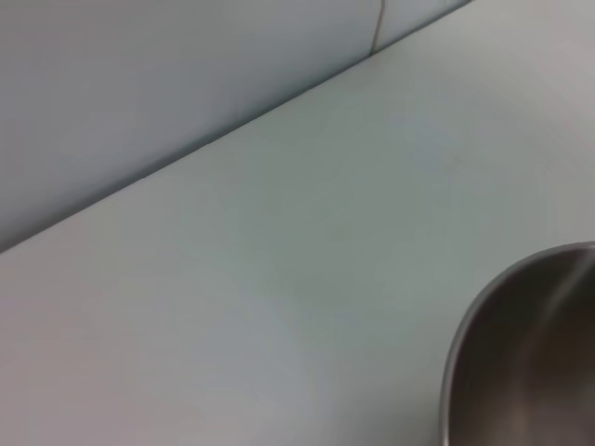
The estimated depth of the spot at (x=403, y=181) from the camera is 0.381 metres.
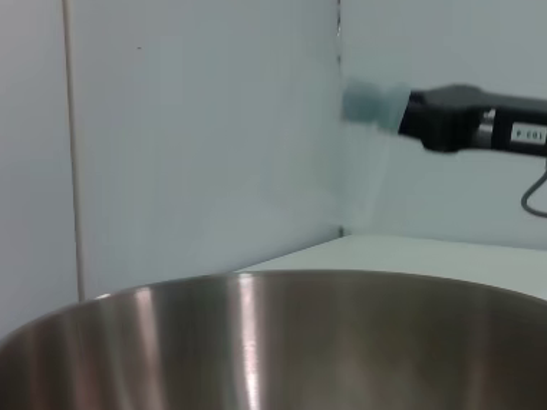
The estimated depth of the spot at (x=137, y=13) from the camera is 0.697 metres.
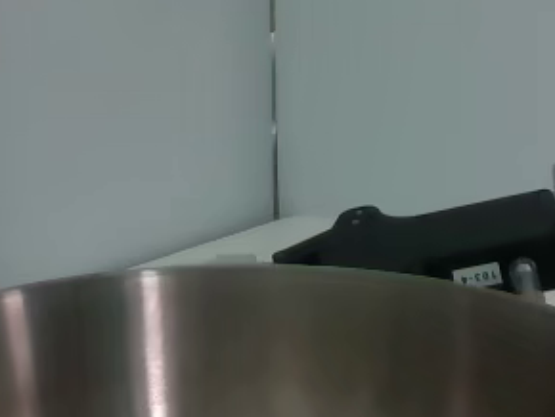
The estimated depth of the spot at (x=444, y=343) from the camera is 0.367 metres.
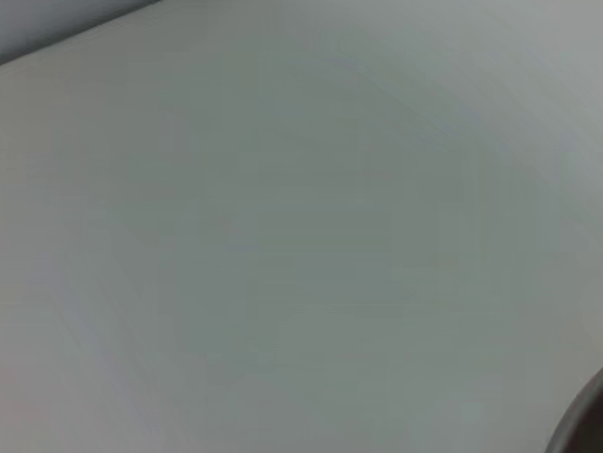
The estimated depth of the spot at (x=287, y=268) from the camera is 0.350 metres.
